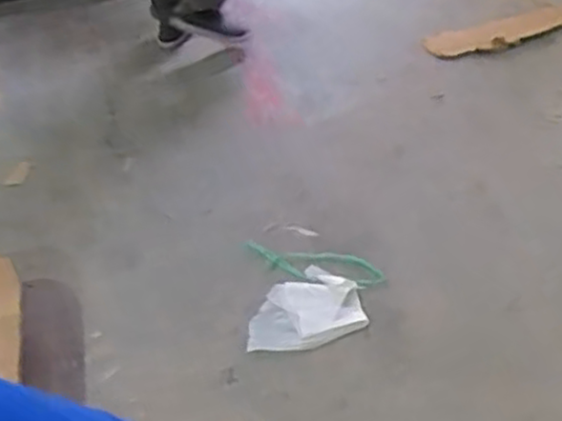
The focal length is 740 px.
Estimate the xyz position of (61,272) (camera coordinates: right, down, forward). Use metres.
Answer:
(-0.514, 0.146, 1.727)

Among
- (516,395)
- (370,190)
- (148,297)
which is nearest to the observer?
(516,395)

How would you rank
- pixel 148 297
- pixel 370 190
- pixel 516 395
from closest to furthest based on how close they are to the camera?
pixel 516 395 < pixel 148 297 < pixel 370 190

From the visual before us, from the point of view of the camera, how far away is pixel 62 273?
5.668 ft

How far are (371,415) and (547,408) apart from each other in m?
0.350

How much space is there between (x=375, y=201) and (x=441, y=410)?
0.591 m

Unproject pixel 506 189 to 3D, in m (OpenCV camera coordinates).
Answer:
(0.581, -0.055, 1.917)

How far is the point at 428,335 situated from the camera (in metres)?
1.613

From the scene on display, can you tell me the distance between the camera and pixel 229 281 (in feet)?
5.629

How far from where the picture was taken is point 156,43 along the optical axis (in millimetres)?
2199

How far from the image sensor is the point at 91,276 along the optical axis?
67.92 inches

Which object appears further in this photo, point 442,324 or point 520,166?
point 520,166

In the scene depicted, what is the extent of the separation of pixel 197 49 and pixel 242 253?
72.2 cm

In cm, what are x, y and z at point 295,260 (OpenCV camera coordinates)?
(3.4, 11.9, 176.0)

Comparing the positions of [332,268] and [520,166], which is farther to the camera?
[520,166]

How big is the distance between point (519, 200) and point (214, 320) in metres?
0.844

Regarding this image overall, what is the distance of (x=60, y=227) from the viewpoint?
1.808 metres

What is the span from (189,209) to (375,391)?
650 millimetres

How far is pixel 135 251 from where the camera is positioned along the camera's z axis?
1783mm

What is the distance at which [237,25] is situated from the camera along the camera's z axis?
221.2 centimetres

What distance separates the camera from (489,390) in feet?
4.976

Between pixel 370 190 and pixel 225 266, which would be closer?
pixel 225 266

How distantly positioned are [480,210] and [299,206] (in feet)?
1.506
